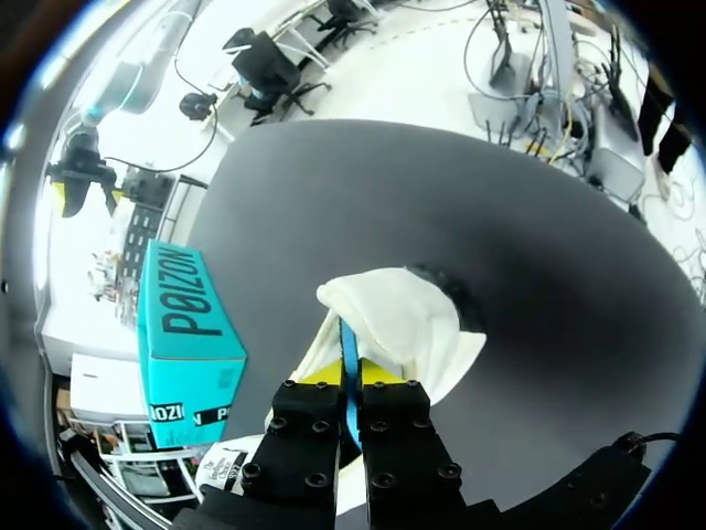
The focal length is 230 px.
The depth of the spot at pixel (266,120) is 2215mm.
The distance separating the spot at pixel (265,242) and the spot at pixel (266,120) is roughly 2727mm.
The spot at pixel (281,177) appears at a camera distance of 356mm.
